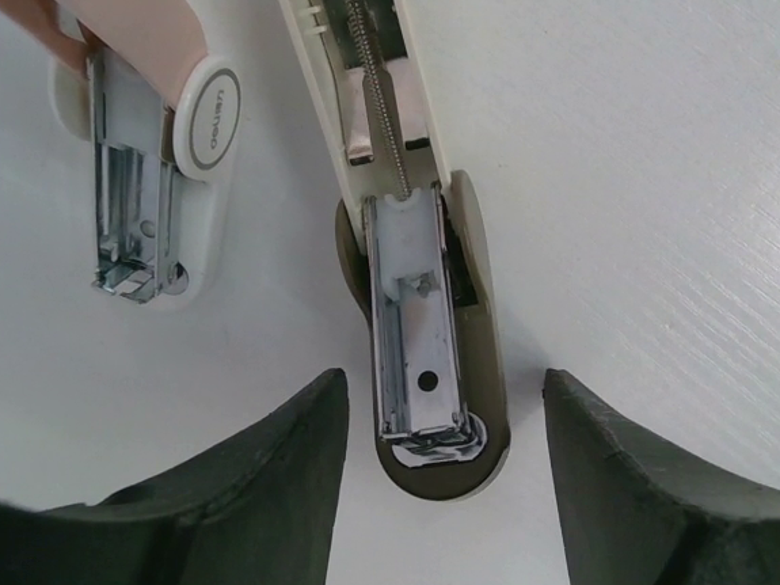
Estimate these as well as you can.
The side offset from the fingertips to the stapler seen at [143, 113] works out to 5.9 cm to the left.
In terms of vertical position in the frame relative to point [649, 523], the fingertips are further up.
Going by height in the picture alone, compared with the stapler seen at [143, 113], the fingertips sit lower.
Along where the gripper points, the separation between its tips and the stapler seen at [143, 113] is 2.2 cm.
